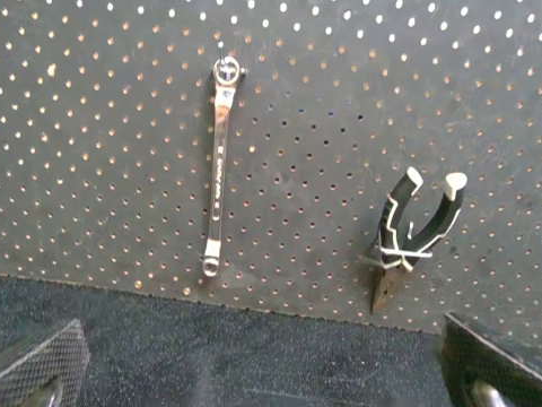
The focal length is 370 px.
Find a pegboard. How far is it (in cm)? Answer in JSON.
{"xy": [445, 86], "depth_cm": 30.3}
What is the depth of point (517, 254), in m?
0.35
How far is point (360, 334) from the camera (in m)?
0.37
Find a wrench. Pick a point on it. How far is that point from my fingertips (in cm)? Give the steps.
Where the fingertips would meet: at (253, 340), depth ~ 9.6 cm
Wrench: at (229, 72), depth ~ 30.9 cm
Ahead = object depth - fingertip depth = 30.9 - 9.6 = 21.3 cm
Right of the fingertips ~ -2.0 cm
Down from the fingertips ~ -14.7 cm
Straight-line distance = sqrt(ahead**2 + right**2 + down**2) = sqrt(21.3**2 + (-2.0)**2 + (-14.7)**2) = 26.0 cm
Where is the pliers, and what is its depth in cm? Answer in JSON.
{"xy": [404, 248], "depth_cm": 32.6}
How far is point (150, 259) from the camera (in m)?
0.38
